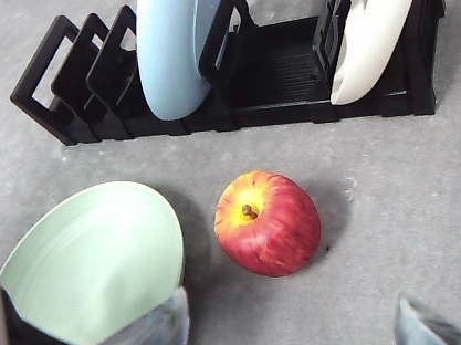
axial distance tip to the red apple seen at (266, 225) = 0.179 m
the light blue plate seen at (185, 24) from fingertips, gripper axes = 0.075 m to the left / 0.067 m up / 0.262 m forward
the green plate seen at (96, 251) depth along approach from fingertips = 0.295 m
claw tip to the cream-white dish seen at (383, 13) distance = 0.211 m
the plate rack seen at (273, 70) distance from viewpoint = 0.472 m
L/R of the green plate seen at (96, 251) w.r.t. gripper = Left
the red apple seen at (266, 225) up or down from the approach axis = Down
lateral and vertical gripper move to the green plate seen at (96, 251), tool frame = 0.176 m to the left / 0.126 m down
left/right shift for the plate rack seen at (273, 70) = 0.016 m to the left
